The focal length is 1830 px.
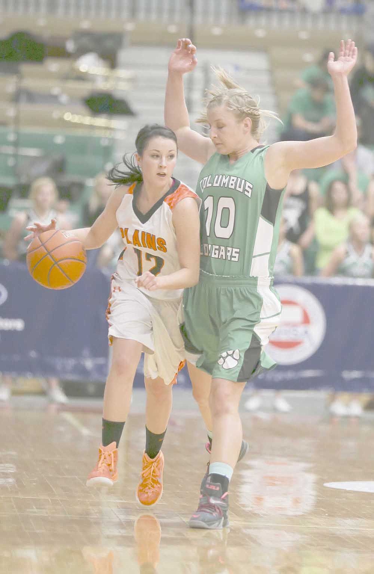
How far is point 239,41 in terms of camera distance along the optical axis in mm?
32335

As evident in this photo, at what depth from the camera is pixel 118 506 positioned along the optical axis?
28.2ft

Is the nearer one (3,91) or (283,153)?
(283,153)

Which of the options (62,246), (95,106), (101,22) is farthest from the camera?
(101,22)

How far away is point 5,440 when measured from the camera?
1267 centimetres

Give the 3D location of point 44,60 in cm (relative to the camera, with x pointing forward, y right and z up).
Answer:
(2829, -220, 350)

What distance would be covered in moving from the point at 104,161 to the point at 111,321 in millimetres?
17345

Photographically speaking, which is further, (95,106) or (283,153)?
(95,106)

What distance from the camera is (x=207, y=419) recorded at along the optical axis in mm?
9180

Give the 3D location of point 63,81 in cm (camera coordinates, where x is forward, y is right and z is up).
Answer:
(2814, -189, 316)

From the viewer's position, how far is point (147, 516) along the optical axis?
26.9ft

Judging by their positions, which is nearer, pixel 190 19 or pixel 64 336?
pixel 64 336

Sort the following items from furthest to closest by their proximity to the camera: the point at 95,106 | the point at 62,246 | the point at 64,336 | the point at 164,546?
1. the point at 95,106
2. the point at 64,336
3. the point at 62,246
4. the point at 164,546

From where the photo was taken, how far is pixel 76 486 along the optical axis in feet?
31.2

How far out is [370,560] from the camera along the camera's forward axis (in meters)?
6.89

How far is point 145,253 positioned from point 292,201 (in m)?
12.1

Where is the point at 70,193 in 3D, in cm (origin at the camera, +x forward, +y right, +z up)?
(2333, -149, 119)

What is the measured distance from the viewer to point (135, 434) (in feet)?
45.8

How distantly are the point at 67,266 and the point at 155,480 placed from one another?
3.64 feet

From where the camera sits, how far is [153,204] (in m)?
8.42

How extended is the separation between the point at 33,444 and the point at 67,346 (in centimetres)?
515

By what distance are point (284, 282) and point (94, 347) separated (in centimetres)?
193

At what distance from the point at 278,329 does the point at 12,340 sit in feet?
8.28
